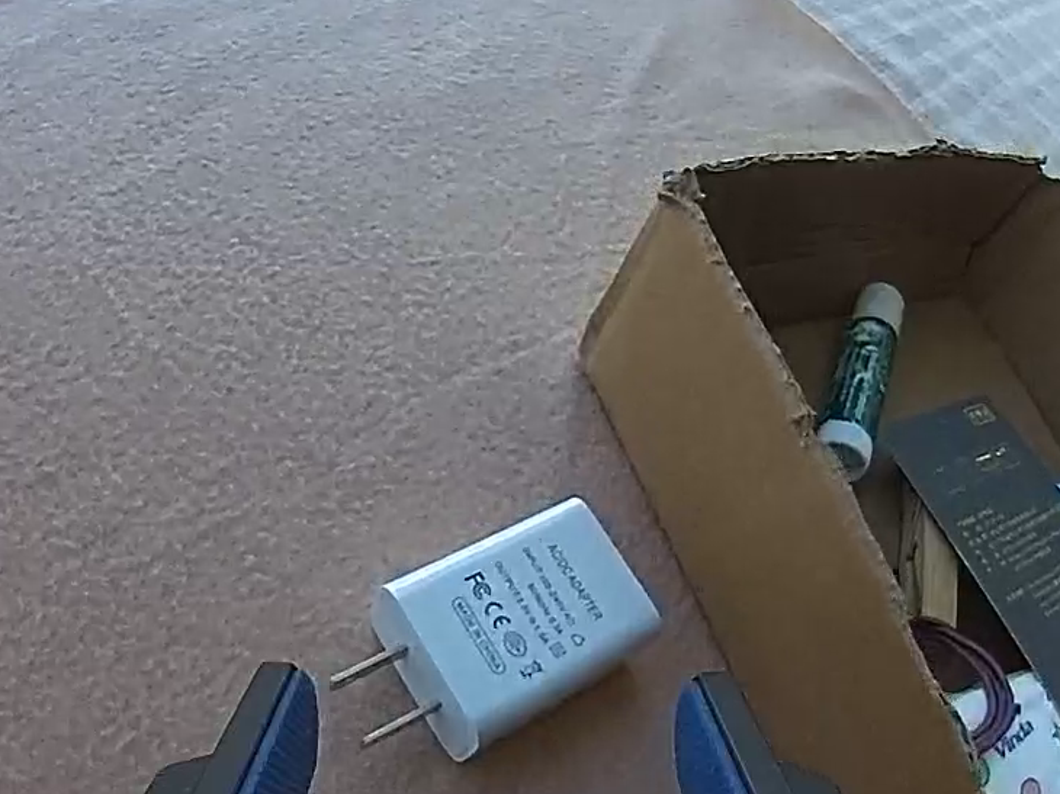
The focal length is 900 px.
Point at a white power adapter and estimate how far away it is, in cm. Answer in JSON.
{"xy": [536, 610], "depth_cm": 16.9}
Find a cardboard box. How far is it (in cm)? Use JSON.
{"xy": [713, 334], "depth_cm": 17.1}
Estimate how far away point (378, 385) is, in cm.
21.2
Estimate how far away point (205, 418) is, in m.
0.196
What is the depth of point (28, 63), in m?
0.238
